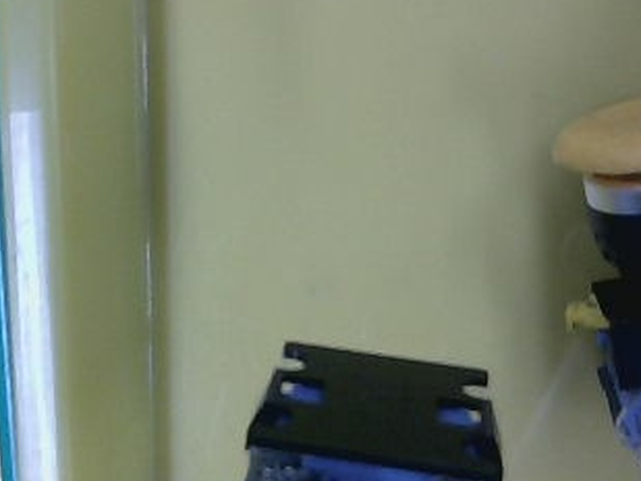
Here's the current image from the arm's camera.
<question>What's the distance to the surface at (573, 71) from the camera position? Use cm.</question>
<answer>About 21.4 cm</answer>
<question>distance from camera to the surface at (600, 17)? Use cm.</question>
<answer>About 21.0 cm</answer>
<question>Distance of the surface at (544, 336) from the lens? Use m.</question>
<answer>About 0.231 m</answer>
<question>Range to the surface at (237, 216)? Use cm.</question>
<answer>About 23.4 cm</answer>
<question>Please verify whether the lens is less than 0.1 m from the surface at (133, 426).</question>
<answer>No</answer>
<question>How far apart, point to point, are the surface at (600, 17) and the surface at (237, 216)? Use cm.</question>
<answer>About 9.5 cm</answer>
